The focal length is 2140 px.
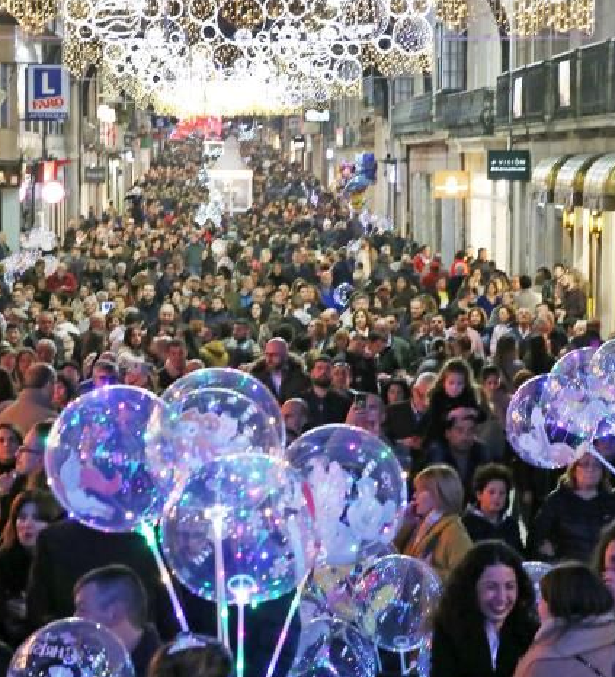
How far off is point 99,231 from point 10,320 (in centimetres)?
2533

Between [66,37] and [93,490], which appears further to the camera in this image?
[66,37]

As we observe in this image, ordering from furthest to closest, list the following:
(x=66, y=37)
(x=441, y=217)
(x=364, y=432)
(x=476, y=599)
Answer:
(x=441, y=217), (x=66, y=37), (x=364, y=432), (x=476, y=599)

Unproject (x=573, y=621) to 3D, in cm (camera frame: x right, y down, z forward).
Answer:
(79, 84, 636)

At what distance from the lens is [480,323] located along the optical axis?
19868 millimetres

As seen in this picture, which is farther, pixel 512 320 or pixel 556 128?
pixel 556 128

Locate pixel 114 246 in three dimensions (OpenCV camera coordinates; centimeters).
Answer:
(-348, -166, 3844)

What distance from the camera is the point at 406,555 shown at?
8.67 metres

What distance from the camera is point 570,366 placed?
1137 cm

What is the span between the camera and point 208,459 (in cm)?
813

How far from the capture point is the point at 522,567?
7.24 m

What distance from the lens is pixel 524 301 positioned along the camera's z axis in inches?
912

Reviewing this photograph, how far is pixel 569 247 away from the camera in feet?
117

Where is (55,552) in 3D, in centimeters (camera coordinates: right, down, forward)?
(-94, 80, 798)

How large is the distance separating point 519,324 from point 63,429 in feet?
38.7

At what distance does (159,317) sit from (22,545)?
1204 centimetres

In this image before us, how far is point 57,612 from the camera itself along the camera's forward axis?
7862 mm

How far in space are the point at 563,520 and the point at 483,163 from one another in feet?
126

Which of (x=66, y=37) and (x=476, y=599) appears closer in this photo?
(x=476, y=599)

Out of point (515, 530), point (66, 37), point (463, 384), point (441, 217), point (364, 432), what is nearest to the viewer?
point (364, 432)

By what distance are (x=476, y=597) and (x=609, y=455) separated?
3906mm

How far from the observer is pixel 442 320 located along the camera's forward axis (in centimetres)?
2019

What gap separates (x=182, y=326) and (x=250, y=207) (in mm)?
51495
